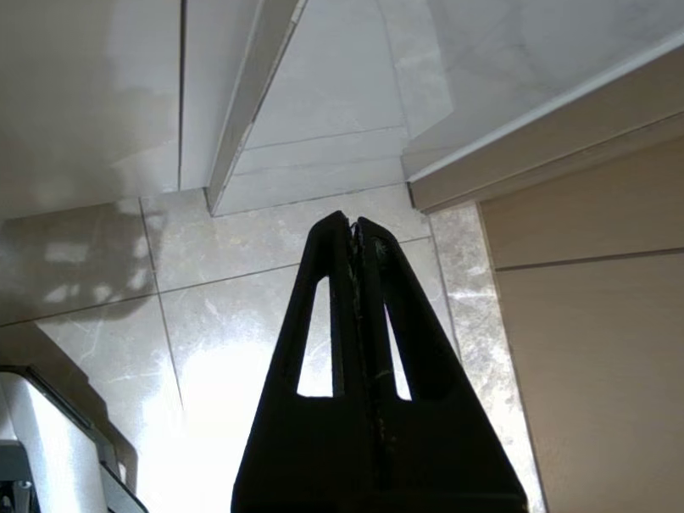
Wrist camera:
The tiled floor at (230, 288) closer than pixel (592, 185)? no
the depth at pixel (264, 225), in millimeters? around 1011 mm
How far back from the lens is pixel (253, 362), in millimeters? around 1014 mm
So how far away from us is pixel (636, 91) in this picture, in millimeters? around 558 mm
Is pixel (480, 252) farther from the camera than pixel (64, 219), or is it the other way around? pixel (480, 252)
